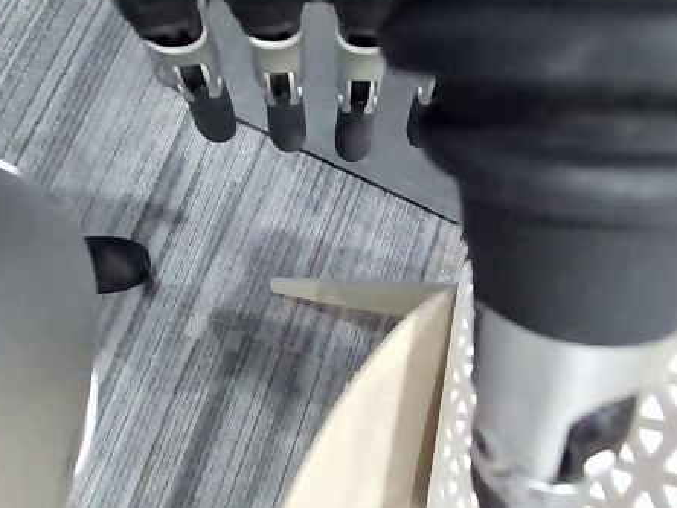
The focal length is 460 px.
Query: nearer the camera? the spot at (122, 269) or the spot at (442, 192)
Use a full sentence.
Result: Of the spot at (122, 269) and the spot at (442, 192), the shallower in depth is the spot at (122, 269).
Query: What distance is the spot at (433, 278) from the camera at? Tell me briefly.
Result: The depth of the spot at (433, 278) is 75cm.
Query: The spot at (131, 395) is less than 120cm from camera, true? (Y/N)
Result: Y
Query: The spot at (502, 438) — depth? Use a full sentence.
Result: The distance from the camera to the spot at (502, 438) is 8cm.
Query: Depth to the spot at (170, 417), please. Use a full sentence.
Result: The spot at (170, 417) has a depth from the camera of 58cm.
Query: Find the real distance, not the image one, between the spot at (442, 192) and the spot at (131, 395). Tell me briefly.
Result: Straight-line distance, the spot at (442, 192) to the spot at (131, 395): 48cm.
